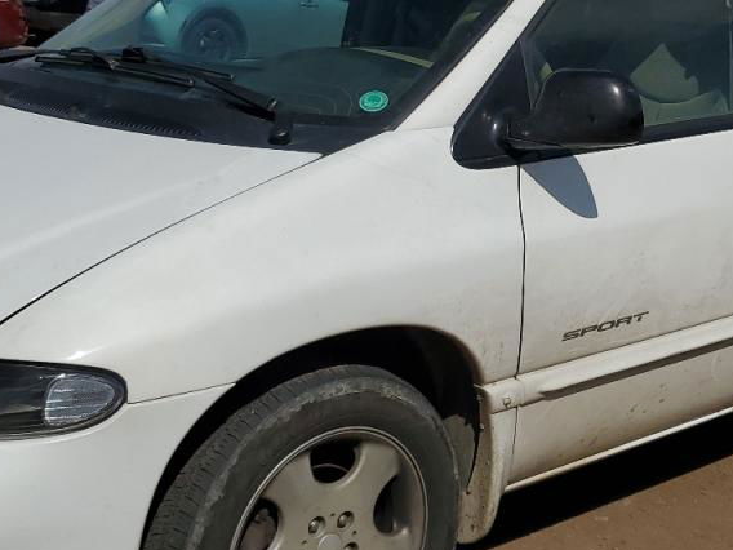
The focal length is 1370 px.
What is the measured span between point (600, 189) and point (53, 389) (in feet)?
4.62

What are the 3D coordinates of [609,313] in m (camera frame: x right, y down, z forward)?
(0.59, 0.09, 3.32)

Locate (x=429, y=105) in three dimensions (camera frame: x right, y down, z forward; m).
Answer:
(0.14, -0.38, 3.05)

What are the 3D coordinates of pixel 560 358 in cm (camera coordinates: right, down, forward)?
(47, 20, 327)

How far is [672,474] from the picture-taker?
4309mm

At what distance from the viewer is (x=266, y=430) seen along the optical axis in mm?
2700

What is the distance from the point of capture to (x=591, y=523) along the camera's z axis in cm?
396

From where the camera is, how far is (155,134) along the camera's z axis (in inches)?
122

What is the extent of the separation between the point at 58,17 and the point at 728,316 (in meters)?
13.0

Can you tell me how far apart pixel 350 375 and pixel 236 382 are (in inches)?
11.5

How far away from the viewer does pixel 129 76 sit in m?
3.46

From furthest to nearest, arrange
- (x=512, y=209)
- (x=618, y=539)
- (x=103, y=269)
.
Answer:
(x=618, y=539) > (x=512, y=209) > (x=103, y=269)

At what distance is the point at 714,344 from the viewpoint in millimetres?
3628

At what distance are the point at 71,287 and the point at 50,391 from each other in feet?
0.66

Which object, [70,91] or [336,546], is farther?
[70,91]

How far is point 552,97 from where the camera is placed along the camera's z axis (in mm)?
3021

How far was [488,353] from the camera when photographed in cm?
311

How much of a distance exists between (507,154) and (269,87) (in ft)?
1.98

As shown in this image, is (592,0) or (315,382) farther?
(592,0)

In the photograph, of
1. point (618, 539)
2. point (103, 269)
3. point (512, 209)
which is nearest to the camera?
point (103, 269)

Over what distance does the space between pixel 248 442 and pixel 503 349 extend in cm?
73

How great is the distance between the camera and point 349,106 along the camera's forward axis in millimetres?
3144

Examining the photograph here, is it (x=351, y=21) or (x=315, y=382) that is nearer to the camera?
(x=315, y=382)
